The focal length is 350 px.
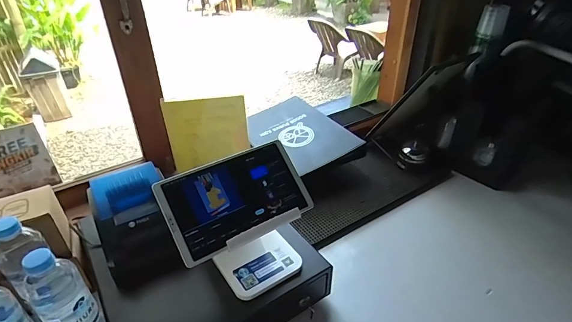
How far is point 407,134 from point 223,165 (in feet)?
2.097

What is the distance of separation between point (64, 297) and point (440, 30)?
100.6cm

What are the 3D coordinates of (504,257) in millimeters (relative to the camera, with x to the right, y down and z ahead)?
(519, 229, 845)

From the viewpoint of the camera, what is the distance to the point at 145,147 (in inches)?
31.13

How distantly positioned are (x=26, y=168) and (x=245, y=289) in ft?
1.880

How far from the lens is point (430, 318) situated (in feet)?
2.721

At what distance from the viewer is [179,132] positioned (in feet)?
2.120

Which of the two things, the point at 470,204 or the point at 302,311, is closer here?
the point at 302,311

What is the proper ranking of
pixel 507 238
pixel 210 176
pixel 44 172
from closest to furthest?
1. pixel 210 176
2. pixel 44 172
3. pixel 507 238

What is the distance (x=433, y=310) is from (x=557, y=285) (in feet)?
0.909

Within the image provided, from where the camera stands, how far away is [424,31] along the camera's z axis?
0.923 m

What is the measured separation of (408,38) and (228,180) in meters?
0.733

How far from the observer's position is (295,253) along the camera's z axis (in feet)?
1.887

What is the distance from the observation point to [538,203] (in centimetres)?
84.0

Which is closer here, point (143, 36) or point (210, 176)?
point (210, 176)

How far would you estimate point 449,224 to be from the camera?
2.939 ft

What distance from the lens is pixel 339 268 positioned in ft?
2.823

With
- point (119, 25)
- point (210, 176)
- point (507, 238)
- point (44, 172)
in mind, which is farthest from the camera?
point (507, 238)

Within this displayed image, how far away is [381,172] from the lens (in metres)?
0.949

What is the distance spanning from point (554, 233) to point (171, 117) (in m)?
0.877

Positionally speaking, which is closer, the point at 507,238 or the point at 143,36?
the point at 143,36

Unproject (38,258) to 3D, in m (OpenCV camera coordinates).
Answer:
(-0.296, 0.117, 0.409)

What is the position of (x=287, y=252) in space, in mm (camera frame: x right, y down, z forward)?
(2, 151, 575)
